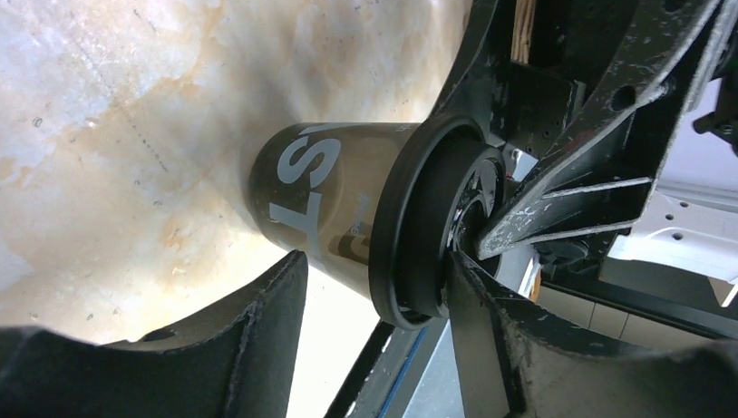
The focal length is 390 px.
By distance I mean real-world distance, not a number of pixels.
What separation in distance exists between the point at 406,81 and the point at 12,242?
24.0 centimetres

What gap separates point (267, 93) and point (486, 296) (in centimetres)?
14.2

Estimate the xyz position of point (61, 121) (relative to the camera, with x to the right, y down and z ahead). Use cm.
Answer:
(-9.9, -2.8, 12.5)

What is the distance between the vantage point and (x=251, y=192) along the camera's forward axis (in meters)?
0.192

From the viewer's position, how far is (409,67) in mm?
286

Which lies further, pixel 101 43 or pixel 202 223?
pixel 202 223

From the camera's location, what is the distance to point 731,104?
0.213m

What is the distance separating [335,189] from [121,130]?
3.12 inches

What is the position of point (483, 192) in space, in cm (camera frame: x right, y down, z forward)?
(4.5, -0.6, 15.3)

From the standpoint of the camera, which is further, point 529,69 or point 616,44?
point 529,69

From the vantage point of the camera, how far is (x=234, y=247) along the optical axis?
0.194 m

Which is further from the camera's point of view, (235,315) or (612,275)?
(612,275)

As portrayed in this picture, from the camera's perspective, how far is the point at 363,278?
0.468 ft

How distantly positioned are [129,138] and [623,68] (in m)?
0.181

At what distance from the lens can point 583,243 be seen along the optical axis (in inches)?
14.94

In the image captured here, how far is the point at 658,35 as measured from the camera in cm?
12.9

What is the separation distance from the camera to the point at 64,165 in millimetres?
129

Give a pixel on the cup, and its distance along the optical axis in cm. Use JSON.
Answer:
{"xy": [318, 202], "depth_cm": 15.2}
